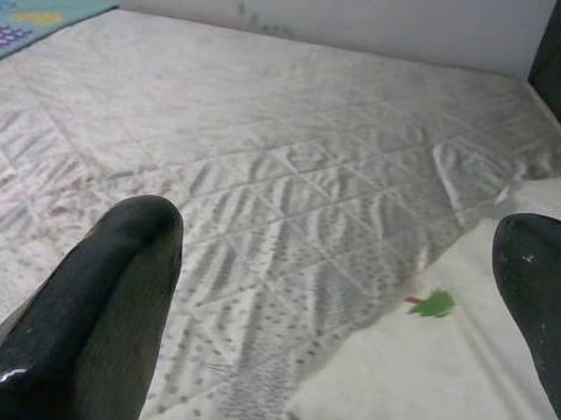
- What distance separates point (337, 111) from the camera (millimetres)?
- 1016 mm
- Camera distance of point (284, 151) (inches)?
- 34 in
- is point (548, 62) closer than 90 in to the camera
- Yep
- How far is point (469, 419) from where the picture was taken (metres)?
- 0.33 m
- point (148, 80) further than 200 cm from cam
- Nope
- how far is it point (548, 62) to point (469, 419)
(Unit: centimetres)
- 115 cm
